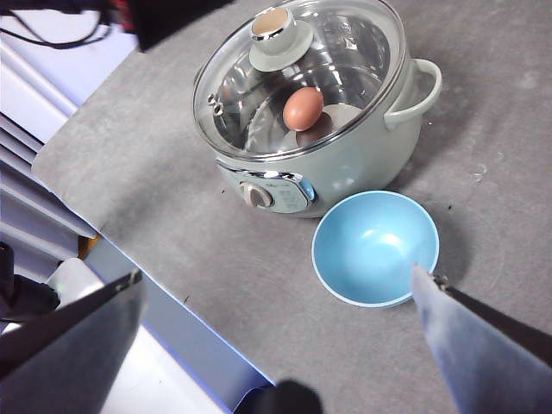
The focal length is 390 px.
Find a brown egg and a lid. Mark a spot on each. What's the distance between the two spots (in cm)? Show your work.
Brown egg: pixel (304, 107), depth ≈ 45.4 cm
Lid: pixel (351, 60), depth ≈ 46.5 cm
Offset in the image plane ≈ 8.1 cm
Depth offset = 46.5 - 45.4 = 1.1 cm
Total distance = √(offset in the image plane² + depth offset²) = √(8.1² + 1.1²) = 8.2 cm
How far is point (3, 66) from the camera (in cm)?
122.3
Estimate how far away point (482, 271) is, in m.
0.376
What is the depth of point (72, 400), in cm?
9.1
